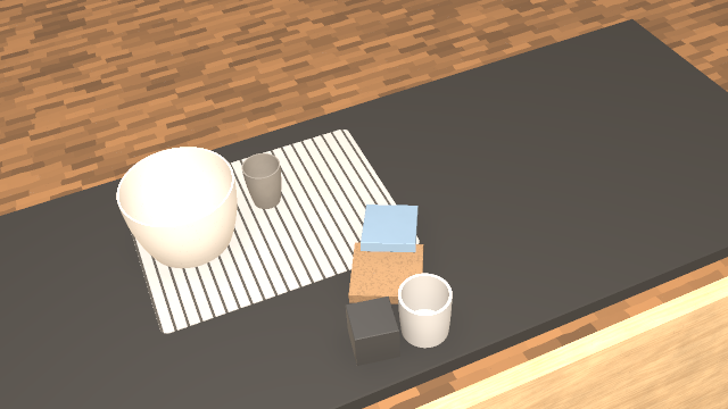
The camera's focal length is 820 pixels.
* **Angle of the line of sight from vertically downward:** 45°
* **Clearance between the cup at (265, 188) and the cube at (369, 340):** 0.255 meters
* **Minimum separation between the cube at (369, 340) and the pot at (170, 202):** 0.217 meters
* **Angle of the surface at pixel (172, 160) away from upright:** 3°
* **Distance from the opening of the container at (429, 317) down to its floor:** 0.066 meters
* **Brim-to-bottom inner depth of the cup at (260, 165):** 0.066 meters
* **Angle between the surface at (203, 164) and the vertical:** 5°
